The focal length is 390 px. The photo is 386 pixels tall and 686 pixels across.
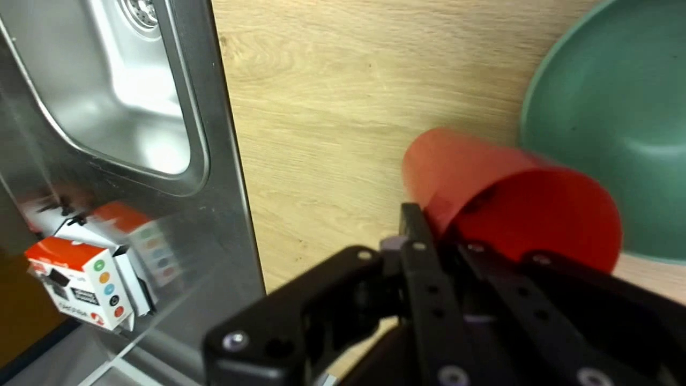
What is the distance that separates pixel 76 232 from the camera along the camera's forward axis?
0.824 metres

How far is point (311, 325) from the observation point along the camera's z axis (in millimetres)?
97

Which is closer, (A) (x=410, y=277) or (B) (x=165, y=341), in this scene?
(A) (x=410, y=277)

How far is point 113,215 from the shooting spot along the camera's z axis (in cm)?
70.9

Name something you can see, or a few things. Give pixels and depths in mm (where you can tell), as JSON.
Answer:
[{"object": "round teal-green bowl", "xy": [616, 108], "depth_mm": 248}, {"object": "tapered orange-red plastic cup", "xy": [512, 199]}, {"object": "wooden counter", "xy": [332, 134], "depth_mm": 374}]

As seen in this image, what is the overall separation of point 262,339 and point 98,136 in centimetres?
64.1

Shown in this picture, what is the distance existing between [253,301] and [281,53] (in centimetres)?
40.2

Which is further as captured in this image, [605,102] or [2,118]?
[2,118]

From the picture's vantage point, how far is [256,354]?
0.083m

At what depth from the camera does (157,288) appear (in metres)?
0.780

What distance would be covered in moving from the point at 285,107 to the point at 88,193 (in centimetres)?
52.9

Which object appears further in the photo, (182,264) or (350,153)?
(182,264)

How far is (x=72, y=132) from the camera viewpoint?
0.632 meters

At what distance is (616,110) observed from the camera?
24.8 centimetres

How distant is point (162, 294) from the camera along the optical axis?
2.572ft

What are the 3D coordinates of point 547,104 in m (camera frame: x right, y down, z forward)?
(0.120, -0.054, 0.235)

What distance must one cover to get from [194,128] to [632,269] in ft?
1.509

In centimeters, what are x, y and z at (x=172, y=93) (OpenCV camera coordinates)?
(-20.7, -12.0, 46.7)
